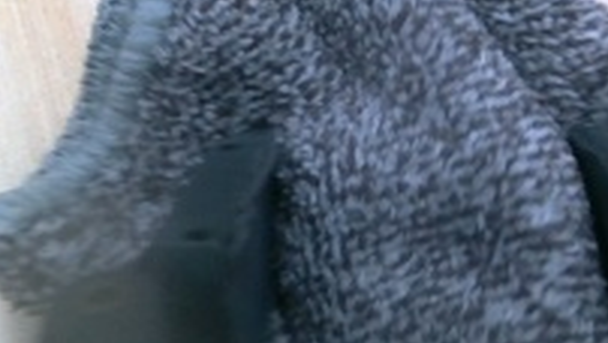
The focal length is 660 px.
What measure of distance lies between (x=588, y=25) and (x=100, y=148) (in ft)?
0.253

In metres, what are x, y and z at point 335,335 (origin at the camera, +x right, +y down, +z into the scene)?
(0.004, 0.020, 0.083)

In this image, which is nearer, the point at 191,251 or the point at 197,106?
the point at 191,251

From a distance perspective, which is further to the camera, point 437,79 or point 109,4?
point 109,4

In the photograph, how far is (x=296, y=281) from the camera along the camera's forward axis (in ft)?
0.284

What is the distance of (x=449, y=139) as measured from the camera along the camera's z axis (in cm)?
8.7

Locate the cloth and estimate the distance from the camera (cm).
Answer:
[407,82], 9.2 cm

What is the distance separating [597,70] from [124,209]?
0.239 ft

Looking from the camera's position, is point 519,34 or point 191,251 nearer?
point 191,251

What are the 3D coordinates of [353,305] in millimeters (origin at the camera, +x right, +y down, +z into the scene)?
(6, 17, 83)

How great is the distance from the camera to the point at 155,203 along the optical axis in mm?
93

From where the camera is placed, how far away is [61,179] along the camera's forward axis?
9.5cm

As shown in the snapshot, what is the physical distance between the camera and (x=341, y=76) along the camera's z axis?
3.79 inches

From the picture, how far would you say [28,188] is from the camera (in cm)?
9.7

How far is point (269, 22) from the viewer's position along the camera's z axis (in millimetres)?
99

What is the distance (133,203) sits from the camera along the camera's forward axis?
0.093 m

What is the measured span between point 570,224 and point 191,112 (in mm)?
55

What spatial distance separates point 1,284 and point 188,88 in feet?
0.127
